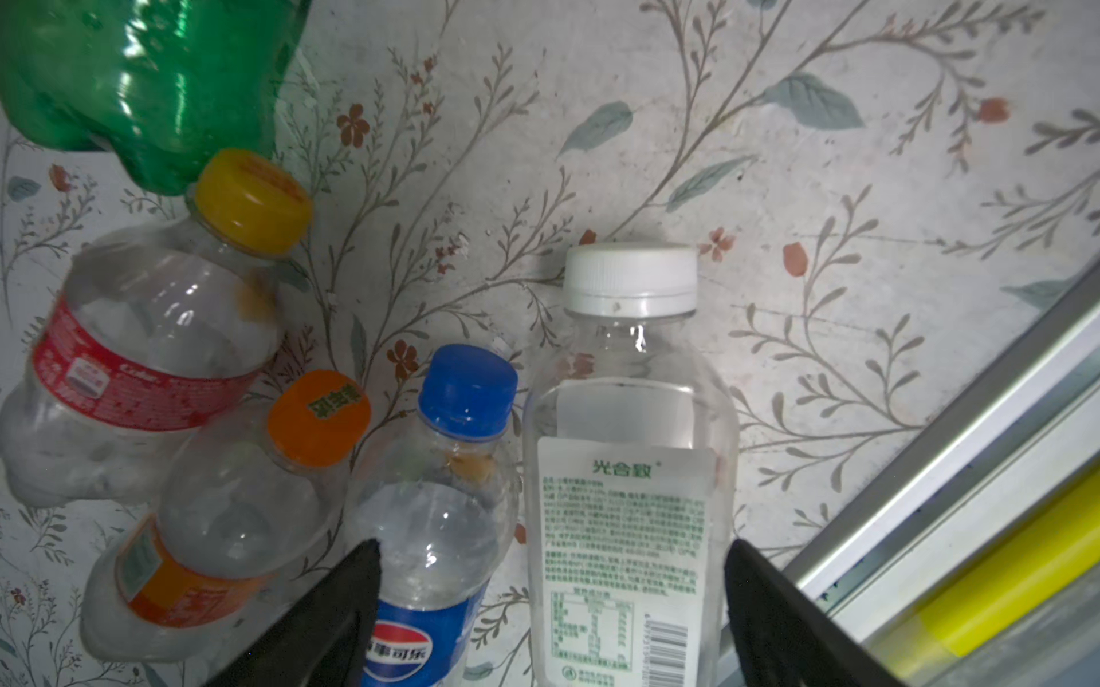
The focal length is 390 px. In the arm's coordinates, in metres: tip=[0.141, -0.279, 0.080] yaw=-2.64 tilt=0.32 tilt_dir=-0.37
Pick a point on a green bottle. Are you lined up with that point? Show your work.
Green bottle: pixel (150, 79)
Going straight down, the gripper lands at: (565, 494)
Error right in the image ~ -0.118 m
Error up in the image ~ 0.115 m
Image right, in the arm's axes = (cos(yaw), sin(yaw)) = (cos(-2.64), sin(-2.64)) = (-0.877, -0.481)
Image up, in the arm's axes = (-sin(yaw), cos(yaw)) = (0.481, -0.877)
Move = error right * image right + error up * image up = -0.118 * (-0.877, -0.481) + 0.115 * (0.481, -0.877) = (0.159, -0.044) m
Target = tip + move = (0.141, -0.279) + (0.159, -0.044) = (0.300, -0.323) m
Distance to move = sqrt(0.159**2 + (-0.044)**2) = 0.165 m
Lined up (within 0.02 m)? 0.165 >= 0.02, so no
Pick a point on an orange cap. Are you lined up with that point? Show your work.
Orange cap: pixel (318, 418)
Going straight down, the gripper lands at: (565, 494)
Error right in the image ~ -0.086 m
Error up in the image ~ 0.018 m
Image right, in the arm's axes = (cos(yaw), sin(yaw)) = (cos(-2.64), sin(-2.64)) = (-0.877, -0.481)
Image up, in the arm's axes = (-sin(yaw), cos(yaw)) = (0.481, -0.877)
Move = error right * image right + error up * image up = -0.086 * (-0.877, -0.481) + 0.018 * (0.481, -0.877) = (0.084, 0.026) m
Target = tip + move = (0.141, -0.279) + (0.084, 0.026) = (0.225, -0.253) m
Distance to move = sqrt(0.084**2 + 0.026**2) = 0.088 m
Lined up (within 0.02 m)? 0.088 >= 0.02, so no
